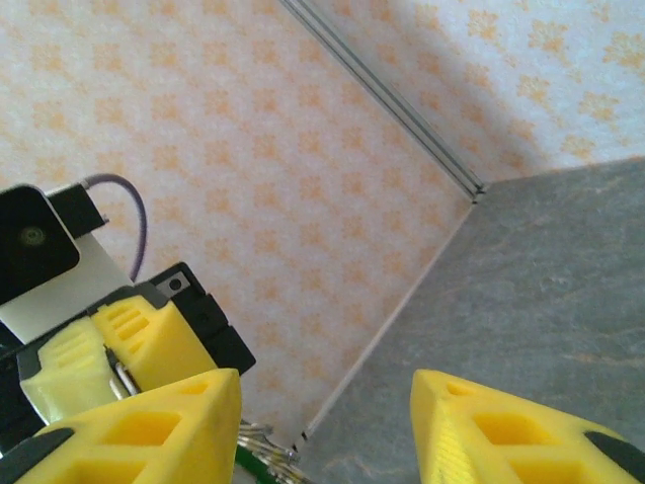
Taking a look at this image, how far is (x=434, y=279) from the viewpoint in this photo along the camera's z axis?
76.7 centimetres

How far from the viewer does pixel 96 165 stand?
2.329 feet

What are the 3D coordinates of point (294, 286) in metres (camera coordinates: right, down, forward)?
(-0.059, 0.091, 0.825)

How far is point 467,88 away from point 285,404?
0.712m

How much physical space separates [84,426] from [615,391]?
1.525 ft

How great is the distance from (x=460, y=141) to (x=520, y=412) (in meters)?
0.839

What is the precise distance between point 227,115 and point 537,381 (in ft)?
2.211

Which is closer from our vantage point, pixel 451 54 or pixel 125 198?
pixel 451 54

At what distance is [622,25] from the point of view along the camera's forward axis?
1.461ft

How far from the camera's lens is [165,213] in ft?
2.449

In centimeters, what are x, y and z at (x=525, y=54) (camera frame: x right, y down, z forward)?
(29.1, -27.0, 55.9)

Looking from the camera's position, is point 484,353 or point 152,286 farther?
point 484,353

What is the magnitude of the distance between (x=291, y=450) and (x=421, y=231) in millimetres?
544

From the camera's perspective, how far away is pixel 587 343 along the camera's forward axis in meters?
0.433

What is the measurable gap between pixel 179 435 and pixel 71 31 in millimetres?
851

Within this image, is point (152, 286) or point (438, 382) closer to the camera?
point (438, 382)

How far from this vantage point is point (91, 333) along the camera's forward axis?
0.469 feet

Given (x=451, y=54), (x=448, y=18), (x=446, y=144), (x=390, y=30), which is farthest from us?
(x=446, y=144)

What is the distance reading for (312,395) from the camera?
0.847 metres

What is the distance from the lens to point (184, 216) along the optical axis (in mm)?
757

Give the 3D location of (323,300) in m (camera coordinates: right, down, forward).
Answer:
(0.002, 0.123, 0.843)

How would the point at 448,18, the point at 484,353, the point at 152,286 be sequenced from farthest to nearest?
the point at 448,18 > the point at 484,353 > the point at 152,286

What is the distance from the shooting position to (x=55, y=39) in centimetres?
68.2
